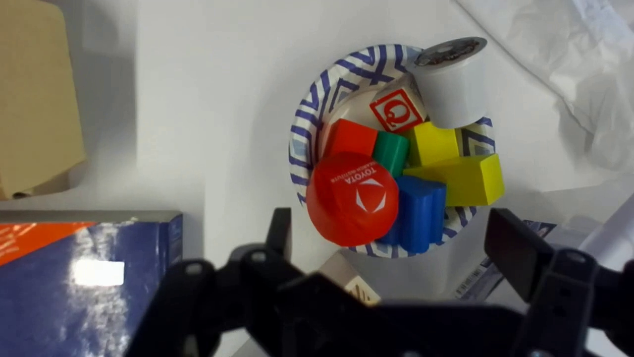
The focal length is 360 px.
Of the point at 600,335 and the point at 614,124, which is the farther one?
the point at 614,124

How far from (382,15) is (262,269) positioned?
0.778ft

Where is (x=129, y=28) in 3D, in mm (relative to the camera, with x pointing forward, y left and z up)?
(251, 132, 104)

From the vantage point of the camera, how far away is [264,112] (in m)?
0.268

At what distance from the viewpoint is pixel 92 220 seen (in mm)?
225

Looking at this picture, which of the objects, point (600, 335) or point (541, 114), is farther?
point (541, 114)

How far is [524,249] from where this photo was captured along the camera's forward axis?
0.130 metres

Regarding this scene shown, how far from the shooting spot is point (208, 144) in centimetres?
26.3

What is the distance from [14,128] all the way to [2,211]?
79 millimetres

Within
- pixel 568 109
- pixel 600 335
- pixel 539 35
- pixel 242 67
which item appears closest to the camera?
pixel 600 335

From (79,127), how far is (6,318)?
0.392 feet

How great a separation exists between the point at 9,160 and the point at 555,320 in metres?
0.255

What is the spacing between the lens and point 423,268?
0.304 meters

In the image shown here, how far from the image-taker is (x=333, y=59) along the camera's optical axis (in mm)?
273

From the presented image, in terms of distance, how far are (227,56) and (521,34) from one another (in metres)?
0.234

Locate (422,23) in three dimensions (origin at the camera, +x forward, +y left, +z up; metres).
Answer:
(0.284, -0.080, 0.122)

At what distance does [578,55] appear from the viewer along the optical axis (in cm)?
29.3

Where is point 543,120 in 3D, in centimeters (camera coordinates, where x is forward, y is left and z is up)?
(31.3, -19.2, 5.1)

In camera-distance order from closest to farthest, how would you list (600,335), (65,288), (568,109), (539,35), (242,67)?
(600,335) → (65,288) → (242,67) → (539,35) → (568,109)

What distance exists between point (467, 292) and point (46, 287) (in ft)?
0.930

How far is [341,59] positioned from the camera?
0.248 meters

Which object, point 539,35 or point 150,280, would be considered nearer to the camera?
point 150,280

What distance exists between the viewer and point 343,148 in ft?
0.843
